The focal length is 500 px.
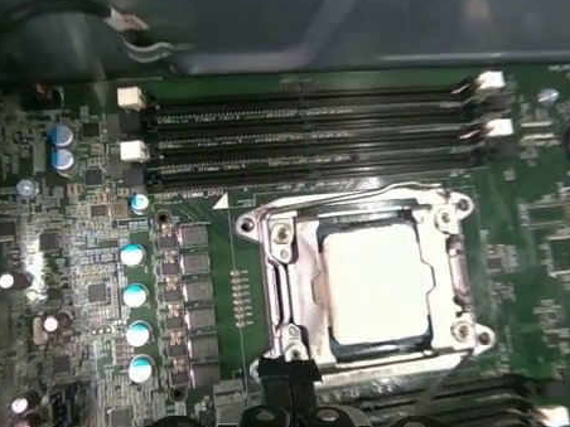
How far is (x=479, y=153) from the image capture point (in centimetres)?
21.6

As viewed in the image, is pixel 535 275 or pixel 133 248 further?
pixel 535 275

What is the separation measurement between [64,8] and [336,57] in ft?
0.363

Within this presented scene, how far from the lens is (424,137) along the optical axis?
22.0cm

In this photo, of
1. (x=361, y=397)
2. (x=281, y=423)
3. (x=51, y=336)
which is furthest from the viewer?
(x=361, y=397)

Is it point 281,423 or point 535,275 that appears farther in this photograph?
point 535,275

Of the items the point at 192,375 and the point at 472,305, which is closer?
the point at 192,375

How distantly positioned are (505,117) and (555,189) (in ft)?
0.132

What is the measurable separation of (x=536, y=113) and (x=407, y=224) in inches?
3.48

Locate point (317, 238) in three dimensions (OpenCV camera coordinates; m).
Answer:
(0.013, 0.010, 0.203)

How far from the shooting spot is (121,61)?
0.608ft

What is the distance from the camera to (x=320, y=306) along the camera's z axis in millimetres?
198

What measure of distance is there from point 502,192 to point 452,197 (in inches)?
1.02

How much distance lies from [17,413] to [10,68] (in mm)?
120

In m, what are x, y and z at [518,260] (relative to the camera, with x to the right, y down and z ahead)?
(0.103, 0.020, 0.226)

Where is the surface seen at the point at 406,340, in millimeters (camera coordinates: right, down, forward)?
(49, 51, 206)

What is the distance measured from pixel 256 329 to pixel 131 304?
1.95 inches

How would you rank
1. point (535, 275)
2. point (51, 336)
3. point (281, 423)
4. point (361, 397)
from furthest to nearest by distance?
1. point (535, 275)
2. point (361, 397)
3. point (51, 336)
4. point (281, 423)

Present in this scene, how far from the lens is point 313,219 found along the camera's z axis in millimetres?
202

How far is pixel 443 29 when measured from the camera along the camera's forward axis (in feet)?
0.640

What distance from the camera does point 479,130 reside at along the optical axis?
0.708 feet

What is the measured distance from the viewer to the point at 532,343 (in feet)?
0.731

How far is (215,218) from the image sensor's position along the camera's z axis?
0.657ft
